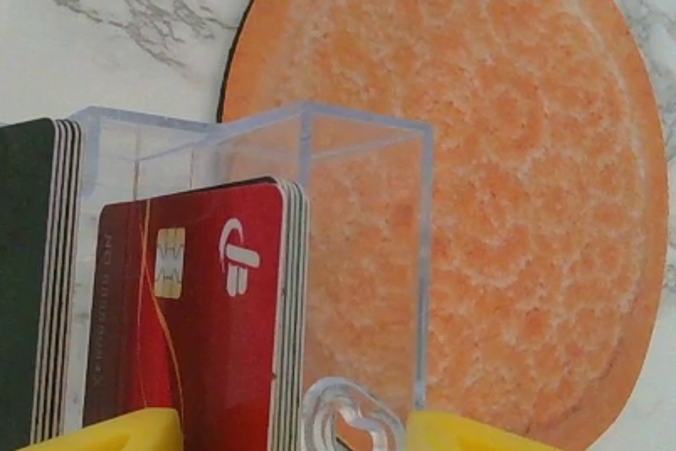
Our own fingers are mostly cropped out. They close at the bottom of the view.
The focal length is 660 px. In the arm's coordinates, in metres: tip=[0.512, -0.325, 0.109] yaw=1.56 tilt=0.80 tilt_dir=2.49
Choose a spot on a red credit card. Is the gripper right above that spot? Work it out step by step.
Red credit card: at (184, 335)
Spot straight below the gripper: (295, 444)
Gap right in the image: about -0.011 m
Gap up in the image: about 0.015 m
Image right, in the arm's axes = (cos(yaw), sin(yaw)) = (cos(1.56), sin(1.56)) = (0.011, 1.000)
Image up, in the arm's axes = (-sin(yaw), cos(yaw)) = (-1.000, 0.011)
Move = gap right * image right + gap up * image up = -0.011 * (0.011, 1.000) + 0.015 * (-1.000, 0.011) = (-0.015, -0.011) m
Goal = tip + move = (0.512, -0.325) + (-0.015, -0.011) = (0.497, -0.336) m
Length of the move = sqrt((-0.015)^2 + (-0.011)^2) = 0.019 m
Lined up (within 0.02 m)? 0.019 < 0.02, so yes
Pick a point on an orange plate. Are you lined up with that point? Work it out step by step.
Orange plate: at (431, 2)
Spot straight below the gripper: (295, 444)
Gap right in the image: about 0.103 m
Gap up in the image: about 0.125 m
Image right, in the arm's axes = (cos(yaw), sin(yaw)) = (cos(1.56), sin(1.56)) = (0.011, 1.000)
Image up, in the arm's axes = (-sin(yaw), cos(yaw)) = (-1.000, 0.011)
Move = gap right * image right + gap up * image up = 0.103 * (0.011, 1.000) + 0.125 * (-1.000, 0.011) = (-0.124, 0.104) m
Goal = tip + move = (0.512, -0.325) + (-0.124, 0.104) = (0.388, -0.221) m
Length of the move = sqrt((-0.124)^2 + 0.104^2) = 0.162 m
Lined up (within 0.02 m)? 0.162 >= 0.02, so no
